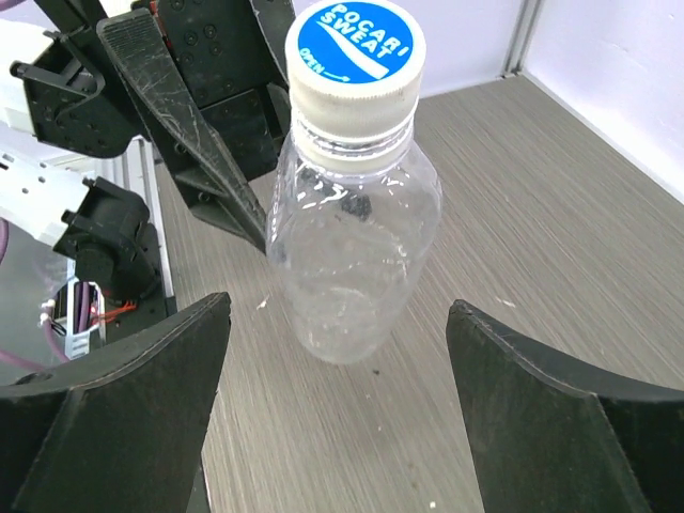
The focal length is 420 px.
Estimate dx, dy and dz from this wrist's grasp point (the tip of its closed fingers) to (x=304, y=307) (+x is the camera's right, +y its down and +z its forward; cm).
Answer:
(-1.3, 0.2, 1.8)

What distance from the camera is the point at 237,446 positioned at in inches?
16.13

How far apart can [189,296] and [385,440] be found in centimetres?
28.7

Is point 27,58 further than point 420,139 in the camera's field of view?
No

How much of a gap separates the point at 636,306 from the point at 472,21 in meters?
0.571

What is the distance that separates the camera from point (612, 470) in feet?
0.198

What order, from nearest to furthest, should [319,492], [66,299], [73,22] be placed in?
[73,22], [319,492], [66,299]

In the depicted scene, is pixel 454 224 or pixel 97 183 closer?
pixel 97 183

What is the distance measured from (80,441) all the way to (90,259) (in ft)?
1.337

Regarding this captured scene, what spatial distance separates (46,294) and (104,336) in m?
0.120

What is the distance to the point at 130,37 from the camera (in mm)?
174

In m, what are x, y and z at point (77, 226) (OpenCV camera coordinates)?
(-0.251, -0.028, 0.391)

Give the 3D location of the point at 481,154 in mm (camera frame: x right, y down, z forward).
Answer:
(220, -162, 666)

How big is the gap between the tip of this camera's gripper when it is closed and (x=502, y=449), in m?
0.071

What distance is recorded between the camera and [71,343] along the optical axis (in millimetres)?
481

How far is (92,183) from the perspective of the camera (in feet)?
1.363

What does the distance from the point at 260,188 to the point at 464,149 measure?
335 mm

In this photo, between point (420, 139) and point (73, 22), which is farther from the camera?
point (420, 139)

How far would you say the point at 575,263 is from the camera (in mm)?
532

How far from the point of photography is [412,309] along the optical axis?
0.498m

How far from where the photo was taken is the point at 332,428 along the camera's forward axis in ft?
1.372

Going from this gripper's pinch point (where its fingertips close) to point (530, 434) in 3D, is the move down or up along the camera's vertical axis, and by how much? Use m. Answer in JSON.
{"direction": "down", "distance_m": 0.017}

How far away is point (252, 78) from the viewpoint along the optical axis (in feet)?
0.729

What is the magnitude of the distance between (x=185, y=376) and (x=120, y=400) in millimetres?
31

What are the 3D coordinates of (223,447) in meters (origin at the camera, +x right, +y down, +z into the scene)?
(-0.118, 0.188, 0.409)

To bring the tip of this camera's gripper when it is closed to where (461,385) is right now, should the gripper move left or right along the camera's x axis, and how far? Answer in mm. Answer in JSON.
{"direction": "right", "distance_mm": 39}

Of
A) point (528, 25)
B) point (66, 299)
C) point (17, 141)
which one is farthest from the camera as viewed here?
point (528, 25)
